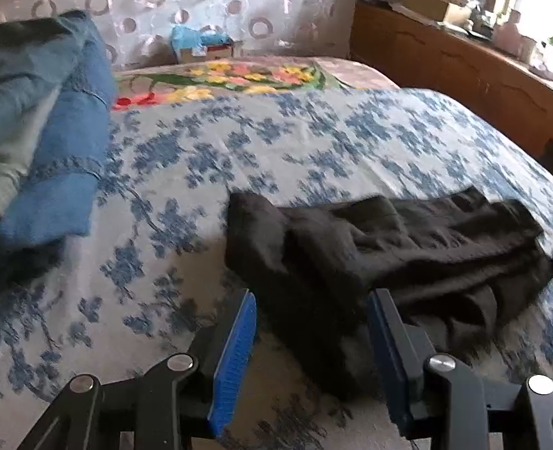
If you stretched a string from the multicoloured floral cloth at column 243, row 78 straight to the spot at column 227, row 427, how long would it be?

approx 117.3 centimetres

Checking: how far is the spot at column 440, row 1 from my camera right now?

135.8 centimetres.

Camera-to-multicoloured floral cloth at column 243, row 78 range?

Approximately 113.6 centimetres.

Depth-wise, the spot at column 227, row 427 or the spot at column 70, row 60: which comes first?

The spot at column 227, row 427 is nearer the lens.

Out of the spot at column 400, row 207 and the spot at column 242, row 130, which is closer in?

The spot at column 400, row 207, I think.

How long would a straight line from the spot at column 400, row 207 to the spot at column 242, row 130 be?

17.8 centimetres or so.

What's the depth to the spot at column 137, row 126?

Close to 33.8 centimetres.

